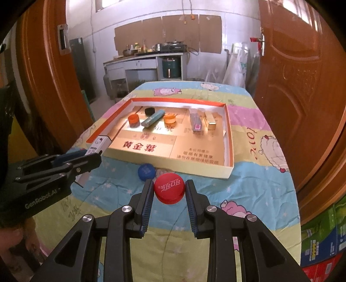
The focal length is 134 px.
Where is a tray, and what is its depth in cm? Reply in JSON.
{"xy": [230, 139], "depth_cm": 23.9}
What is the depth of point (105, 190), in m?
0.208
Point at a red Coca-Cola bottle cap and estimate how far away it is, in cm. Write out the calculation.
Position in the image: (169, 188)
Opposite edges: (169, 172), (169, 204)
Size in the image = 204 - 172 = 32 px
Real size ≈ 3.1 cm
Distance from the camera = focal length · real size / size in the image = 134 · 3.1 / 32 = 13.0 cm
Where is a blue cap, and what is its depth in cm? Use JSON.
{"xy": [146, 172], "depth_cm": 21.7}
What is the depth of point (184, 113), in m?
0.362
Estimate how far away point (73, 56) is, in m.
1.527
